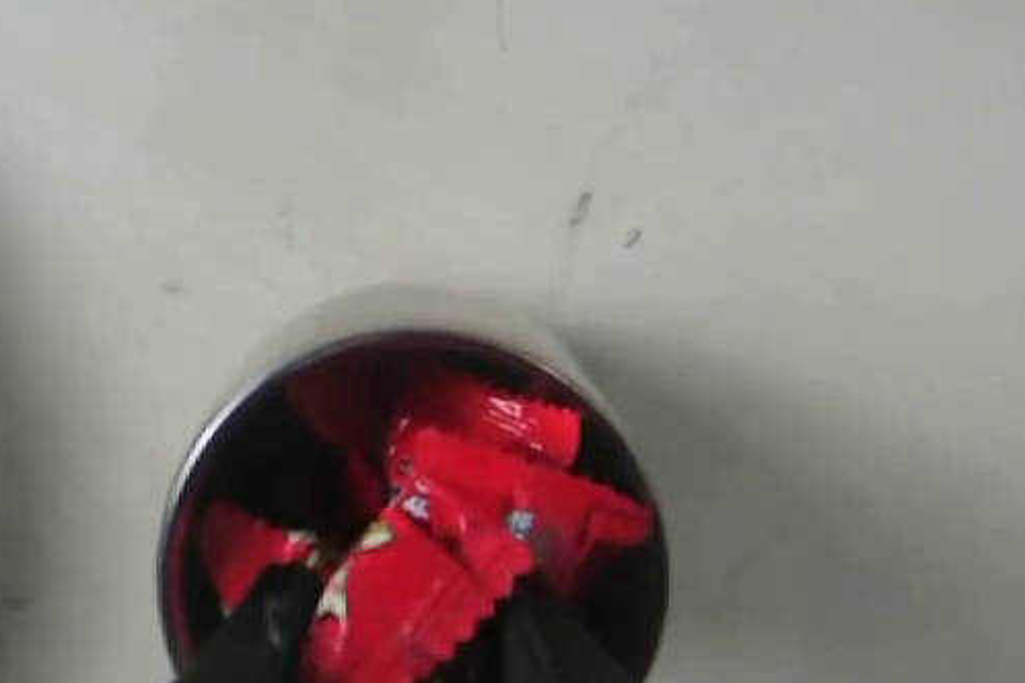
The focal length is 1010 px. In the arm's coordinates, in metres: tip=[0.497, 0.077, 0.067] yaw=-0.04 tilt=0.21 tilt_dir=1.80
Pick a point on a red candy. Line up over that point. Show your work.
Red candy: pixel (418, 630)
Spot straight below the gripper: (407, 635)
Offset right in the image ≈ 0.002 m
Offset up in the image ≈ 0.008 m
Image right, in the arm's axes = (cos(yaw), sin(yaw)) = (cos(-0.04), sin(-0.04)) = (0.999, -0.040)
Image up, in the arm's axes = (-sin(yaw), cos(yaw)) = (0.040, 0.999)
Move = offset right × image right + offset up × image up = 0.002 × (0.999, -0.040) + 0.008 × (0.040, 0.999) = (0.002, 0.008) m
New position = tip + move = (0.497, 0.077) + (0.002, 0.008) = (0.499, 0.085) m
Length of the move = √(0.002² + 0.008²) = 0.008 m
Lined up before moving (within 0.02 m)? 0.008 < 0.02, so yes
